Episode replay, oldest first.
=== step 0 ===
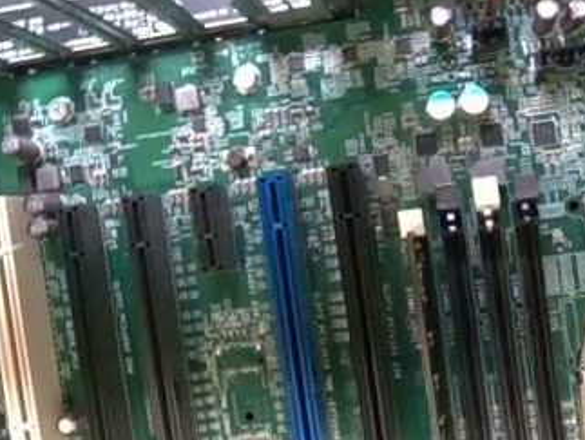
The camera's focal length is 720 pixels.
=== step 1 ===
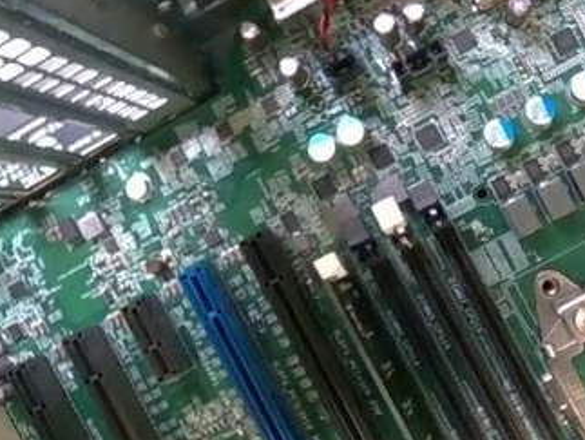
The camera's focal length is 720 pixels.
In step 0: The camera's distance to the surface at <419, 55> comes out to 205 mm.
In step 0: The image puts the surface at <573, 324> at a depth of 194 mm.
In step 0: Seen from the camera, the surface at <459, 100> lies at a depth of 196 mm.
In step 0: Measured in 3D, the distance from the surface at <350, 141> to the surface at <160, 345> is 81 mm.
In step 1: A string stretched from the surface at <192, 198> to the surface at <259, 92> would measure 37 mm.
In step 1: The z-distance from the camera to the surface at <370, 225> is 205 mm.
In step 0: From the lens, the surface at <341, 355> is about 210 mm away.
